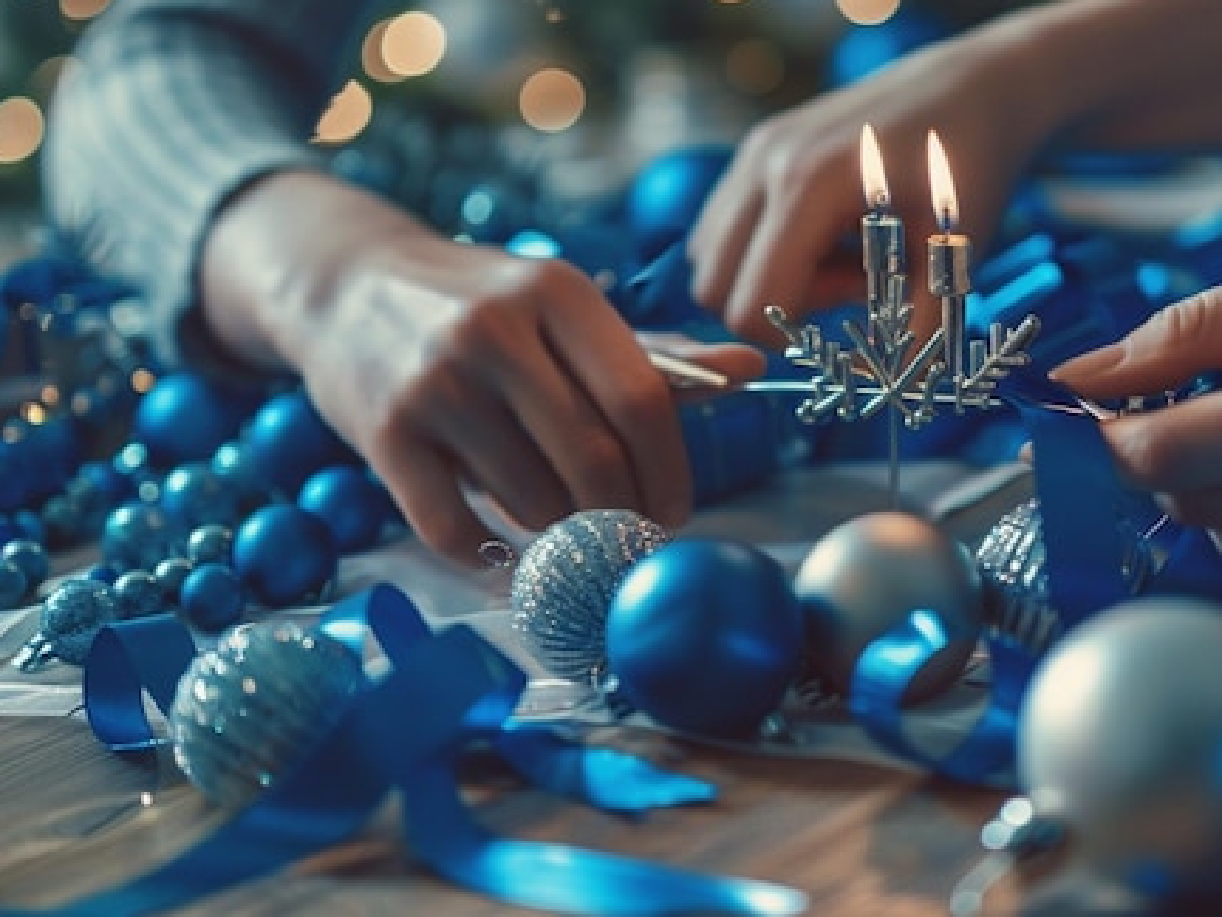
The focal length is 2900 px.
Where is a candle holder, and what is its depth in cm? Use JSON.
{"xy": [889, 324], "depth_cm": 92.9}
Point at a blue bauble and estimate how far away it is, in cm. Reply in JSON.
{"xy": [705, 638], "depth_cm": 85.8}
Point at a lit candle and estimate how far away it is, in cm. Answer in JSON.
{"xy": [949, 258], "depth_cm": 89.6}
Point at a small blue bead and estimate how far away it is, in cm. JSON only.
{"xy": [284, 553], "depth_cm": 106.2}
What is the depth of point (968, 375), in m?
0.942
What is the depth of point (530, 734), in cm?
89.2
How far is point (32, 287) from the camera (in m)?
1.299
